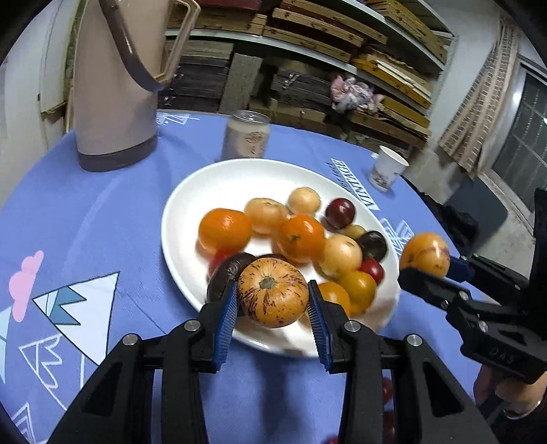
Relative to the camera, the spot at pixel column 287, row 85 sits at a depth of 1.068 m.
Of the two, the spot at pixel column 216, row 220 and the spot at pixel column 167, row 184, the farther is the spot at pixel column 167, row 184.
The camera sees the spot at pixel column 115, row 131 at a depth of 0.224 m.
